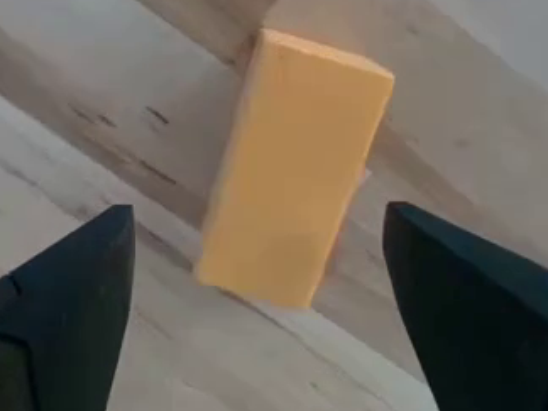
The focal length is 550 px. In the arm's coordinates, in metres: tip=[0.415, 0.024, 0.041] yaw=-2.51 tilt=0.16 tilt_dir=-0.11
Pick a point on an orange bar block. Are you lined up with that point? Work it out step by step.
Orange bar block: at (296, 169)
Going straight down, the gripper lands at: (268, 191)
Offset right in the picture ≈ 0.006 m
Offset up in the picture ≈ 0.006 m
Picture right, in the arm's axes = (cos(yaw), sin(yaw)) = (cos(-2.51), sin(-2.51)) = (-0.807, -0.590)
Picture up, in the arm's axes = (-sin(yaw), cos(yaw)) = (0.590, -0.807)
Move = offset right · picture right + offset up · picture up = 0.006 · (-0.807, -0.590) + 0.006 · (0.590, -0.807) = (-0.001, -0.008) m
Goal = tip + move = (0.415, 0.024) + (-0.001, -0.008) = (0.414, 0.016) m
Length of the move = √((-0.001)² + (-0.008)²) = 0.008 m
Lined up (within 0.02 m)? 0.008 < 0.02, so yes
